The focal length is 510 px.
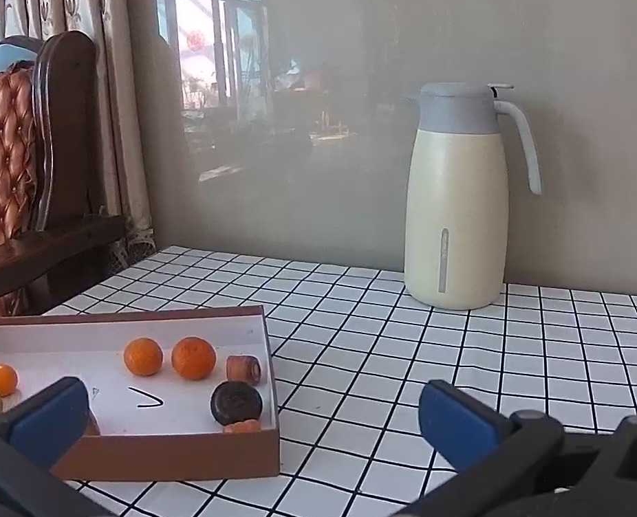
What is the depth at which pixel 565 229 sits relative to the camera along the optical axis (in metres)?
0.677

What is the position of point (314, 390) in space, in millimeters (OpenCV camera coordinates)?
(-3, 124, 477)

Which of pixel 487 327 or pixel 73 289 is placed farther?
pixel 73 289

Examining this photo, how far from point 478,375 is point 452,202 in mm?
206

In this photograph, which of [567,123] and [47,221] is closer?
[567,123]

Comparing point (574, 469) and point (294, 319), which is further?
point (294, 319)

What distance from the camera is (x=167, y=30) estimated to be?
31.73 inches

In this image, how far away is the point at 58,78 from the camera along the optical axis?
73.6cm

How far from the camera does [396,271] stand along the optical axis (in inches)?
31.04

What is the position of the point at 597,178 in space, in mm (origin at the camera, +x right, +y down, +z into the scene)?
(394, -111, 640)

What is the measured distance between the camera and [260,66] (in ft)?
2.531

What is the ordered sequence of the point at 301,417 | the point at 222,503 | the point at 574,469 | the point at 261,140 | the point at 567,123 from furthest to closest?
1. the point at 261,140
2. the point at 567,123
3. the point at 301,417
4. the point at 222,503
5. the point at 574,469

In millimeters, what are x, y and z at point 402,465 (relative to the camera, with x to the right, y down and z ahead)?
(68, 160, 375)

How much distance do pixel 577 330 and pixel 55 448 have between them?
23.57 inches

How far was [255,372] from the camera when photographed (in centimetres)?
47.1

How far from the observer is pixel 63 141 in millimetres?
767

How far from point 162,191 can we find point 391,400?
0.626m

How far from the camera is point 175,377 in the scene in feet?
1.601

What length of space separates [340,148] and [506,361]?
1.341 feet

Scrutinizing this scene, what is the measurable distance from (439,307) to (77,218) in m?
0.603

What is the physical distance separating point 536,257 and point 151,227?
2.202ft

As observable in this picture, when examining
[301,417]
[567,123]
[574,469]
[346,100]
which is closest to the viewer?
[574,469]

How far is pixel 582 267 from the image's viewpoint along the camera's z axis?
0.682 m
